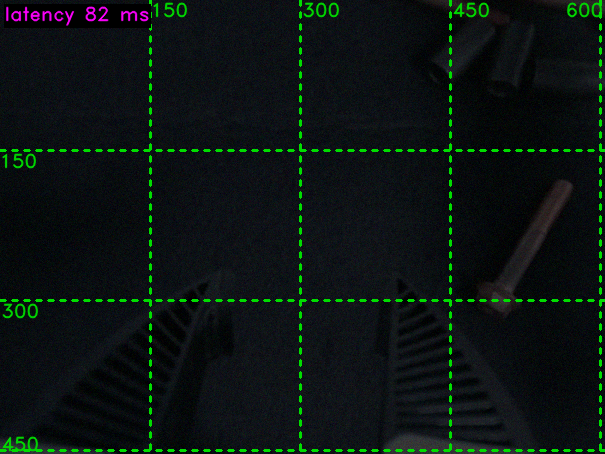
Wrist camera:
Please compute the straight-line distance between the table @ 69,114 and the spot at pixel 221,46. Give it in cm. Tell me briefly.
Estimated: 8.6 cm.
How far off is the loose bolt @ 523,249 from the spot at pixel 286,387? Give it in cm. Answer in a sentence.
That's roughly 12.4 cm.
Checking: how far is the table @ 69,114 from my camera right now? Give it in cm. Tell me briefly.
27.3 cm from the camera.
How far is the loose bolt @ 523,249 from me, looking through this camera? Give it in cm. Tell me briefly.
Depth: 25.9 cm.
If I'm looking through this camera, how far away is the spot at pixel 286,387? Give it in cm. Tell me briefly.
Approximately 25.1 cm.
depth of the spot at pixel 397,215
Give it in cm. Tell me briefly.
26.9 cm.
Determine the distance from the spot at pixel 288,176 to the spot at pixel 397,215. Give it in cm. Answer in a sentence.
They're about 5.6 cm apart.
